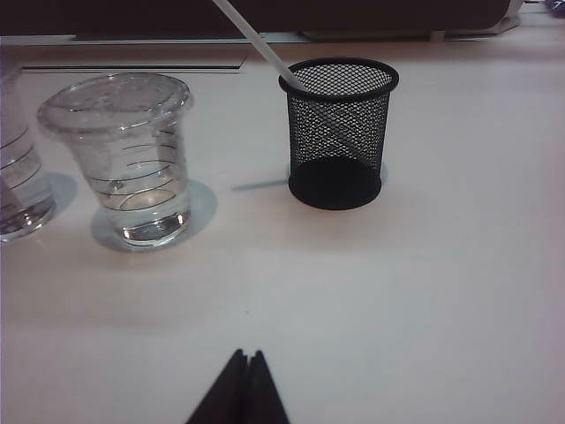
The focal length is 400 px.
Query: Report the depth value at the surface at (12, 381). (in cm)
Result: Somewhere near 22.2 centimetres.
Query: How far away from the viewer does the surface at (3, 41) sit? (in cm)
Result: It's about 78.2 centimetres away.
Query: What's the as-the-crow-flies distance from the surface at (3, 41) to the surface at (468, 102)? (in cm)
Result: That's roughly 85.4 centimetres.
